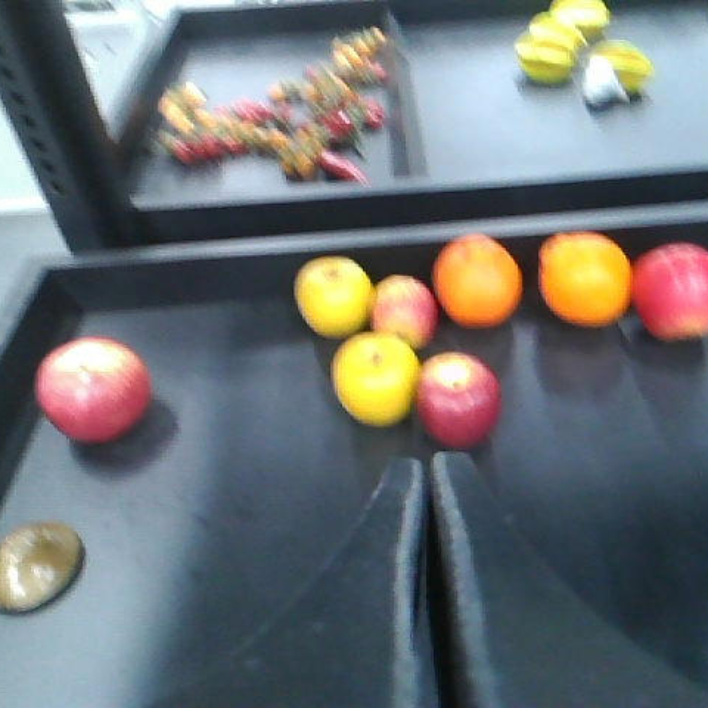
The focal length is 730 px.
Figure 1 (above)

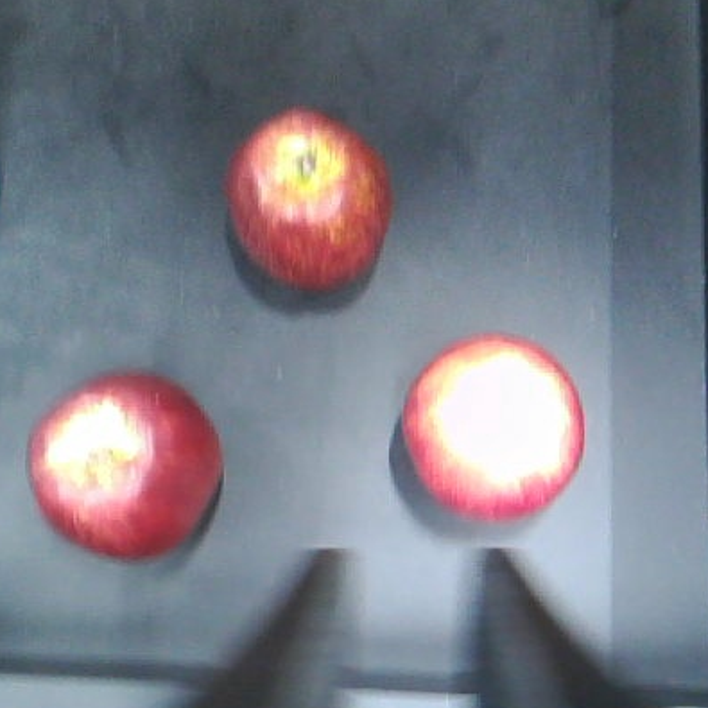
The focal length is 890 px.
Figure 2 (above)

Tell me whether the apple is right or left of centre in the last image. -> Left
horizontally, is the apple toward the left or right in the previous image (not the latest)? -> Left
